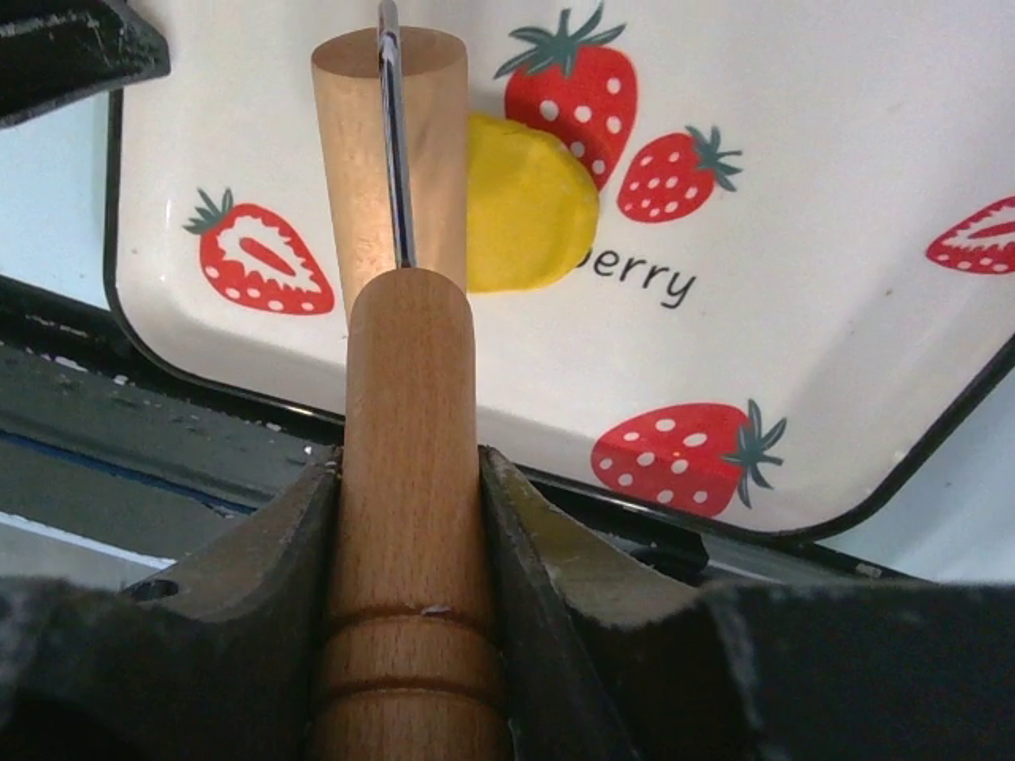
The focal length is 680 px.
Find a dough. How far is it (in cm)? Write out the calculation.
Position in the image: (532, 186)
Edge pixels: (531, 287), (534, 130)
Span in the image = √((534 − 531)² + (287 − 130)²) = 157 px
Actual span ≈ 5.8 cm
Depth = focal length × actual span ÷ span in the image = 680 × 5.8 ÷ 157 = 25.1 cm
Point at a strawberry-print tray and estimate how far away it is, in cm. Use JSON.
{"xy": [825, 146], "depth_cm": 23.7}
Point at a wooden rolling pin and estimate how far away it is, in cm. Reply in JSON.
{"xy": [409, 690], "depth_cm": 9.3}
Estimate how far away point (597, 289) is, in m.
0.276
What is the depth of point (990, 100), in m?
0.224
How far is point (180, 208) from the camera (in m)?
0.273
